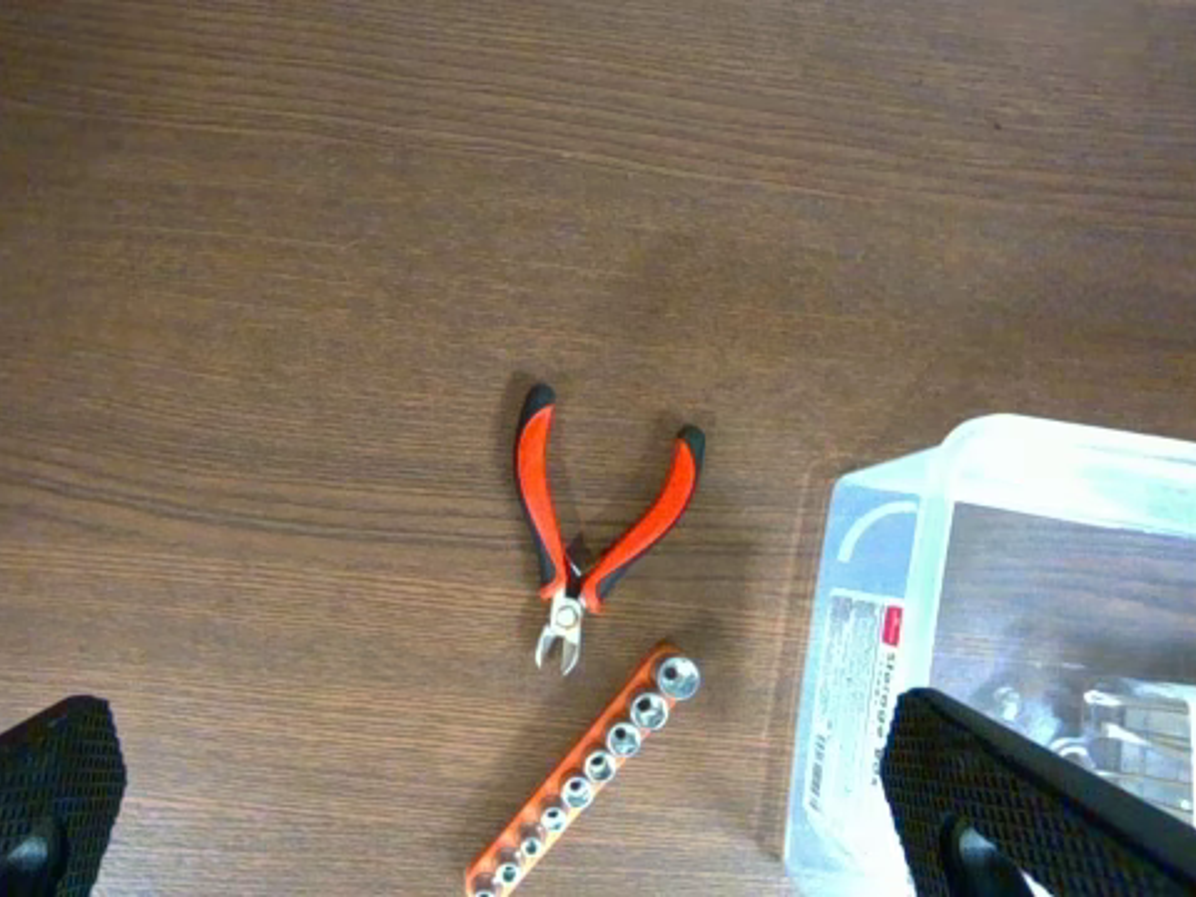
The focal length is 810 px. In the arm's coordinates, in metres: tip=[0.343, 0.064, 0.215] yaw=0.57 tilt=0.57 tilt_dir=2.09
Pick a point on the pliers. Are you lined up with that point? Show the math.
Pliers: pixel (574, 594)
Going straight down, the gripper lands at: (487, 602)
Error right in the image: about 0.034 m
Error up in the image: about 0.004 m
Image right, in the arm's axes = (cos(yaw), sin(yaw)) = (cos(0.57), sin(0.57)) = (0.842, 0.540)
Image up, in the arm's axes = (-sin(yaw), cos(yaw)) = (-0.540, 0.842)
Move = error right * image right + error up * image up = 0.034 * (0.842, 0.540) + 0.004 * (-0.540, 0.842) = (0.026, 0.022) m
Goal = tip + move = (0.343, 0.064) + (0.026, 0.022) = (0.369, 0.086) m
Distance to move = sqrt(0.026^2 + 0.022^2) = 0.034 m
Lined up (within 0.02 m)? 0.034 >= 0.02, so no
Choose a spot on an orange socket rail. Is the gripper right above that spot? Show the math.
Orange socket rail: pixel (502, 858)
Going straight down, the gripper lands at: (487, 602)
Error right in the image: about 0.006 m
Error up in the image: about -0.094 m
Image right, in the arm's axes = (cos(yaw), sin(yaw)) = (cos(0.57), sin(0.57)) = (0.842, 0.540)
Image up, in the arm's axes = (-sin(yaw), cos(yaw)) = (-0.540, 0.842)
Move = error right * image right + error up * image up = 0.006 * (0.842, 0.540) + (-0.094) * (-0.540, 0.842) = (0.056, -0.076) m
Goal = tip + move = (0.343, 0.064) + (0.056, -0.076) = (0.399, -0.012) m
Distance to move = sqrt(0.056^2 + (-0.076)^2) = 0.094 m
Lined up (within 0.02 m)? 0.094 >= 0.02, so no
